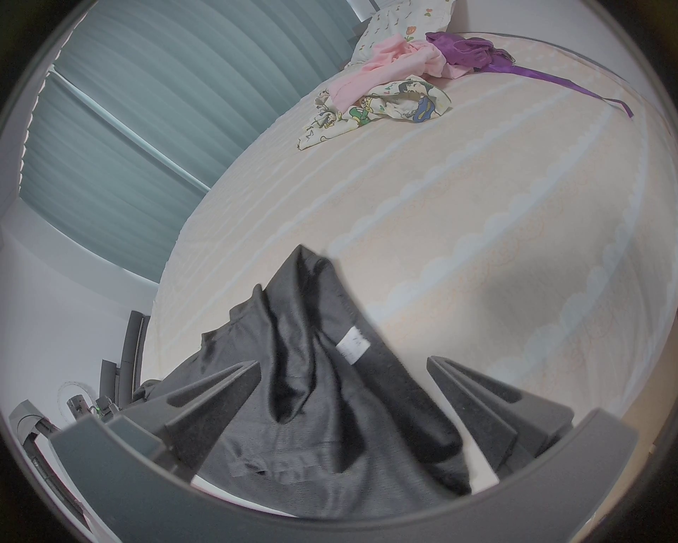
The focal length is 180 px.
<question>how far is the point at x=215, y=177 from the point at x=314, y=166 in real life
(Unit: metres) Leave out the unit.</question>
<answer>1.533</answer>
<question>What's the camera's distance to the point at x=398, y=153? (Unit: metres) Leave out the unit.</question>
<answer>0.182</answer>
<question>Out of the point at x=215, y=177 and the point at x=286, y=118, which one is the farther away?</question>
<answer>point at x=215, y=177</answer>
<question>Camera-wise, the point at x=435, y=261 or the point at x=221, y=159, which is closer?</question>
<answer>point at x=435, y=261</answer>
